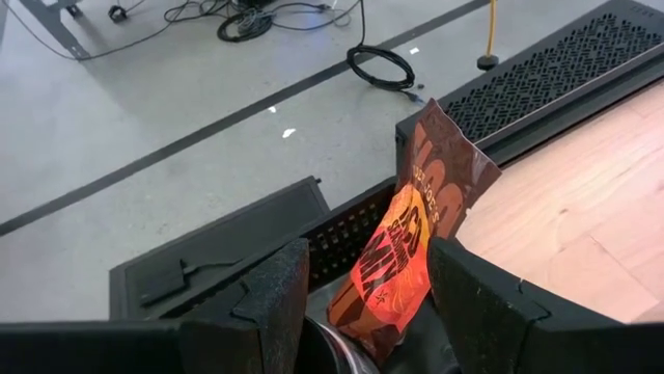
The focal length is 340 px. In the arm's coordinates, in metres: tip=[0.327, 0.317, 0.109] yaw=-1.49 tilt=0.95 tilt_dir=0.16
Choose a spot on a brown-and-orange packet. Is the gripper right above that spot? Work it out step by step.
Brown-and-orange packet: at (410, 234)
Where the gripper would land: (371, 299)
Error right in the picture ≈ 0.020 m
Error up in the picture ≈ 0.023 m
Picture right, in the arm's axes = (cos(yaw), sin(yaw)) = (cos(-1.49), sin(-1.49)) = (0.081, -0.997)
Picture up, in the arm's axes = (-sin(yaw), cos(yaw)) = (0.997, 0.081)
Move = error right · picture right + error up · picture up = 0.020 · (0.081, -0.997) + 0.023 · (0.997, 0.081) = (0.025, -0.018) m
New position = tip + move = (0.327, 0.317) + (0.025, -0.018) = (0.352, 0.299) m
Length of the move = √(0.025² + (-0.018)²) = 0.031 m
Lined up (within 0.02 m)? 0.031 ≥ 0.02, so no
